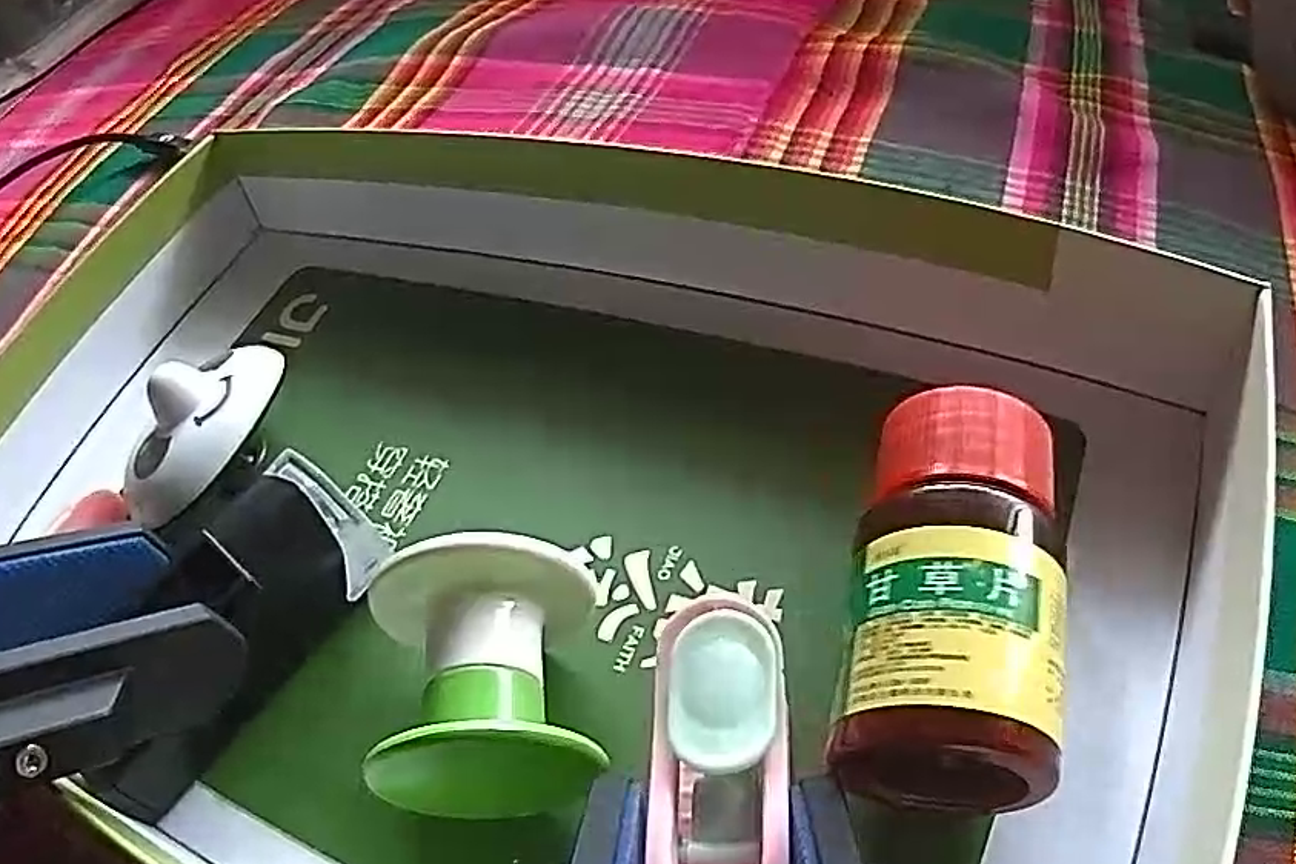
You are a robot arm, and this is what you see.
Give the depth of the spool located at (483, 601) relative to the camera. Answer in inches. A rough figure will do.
5 in.
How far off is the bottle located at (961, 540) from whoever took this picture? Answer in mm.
120 mm.
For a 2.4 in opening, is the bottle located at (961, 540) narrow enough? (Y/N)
Y.
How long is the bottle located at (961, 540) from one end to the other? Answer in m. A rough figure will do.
0.06 m.
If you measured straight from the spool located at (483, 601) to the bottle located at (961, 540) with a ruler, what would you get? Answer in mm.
65 mm.
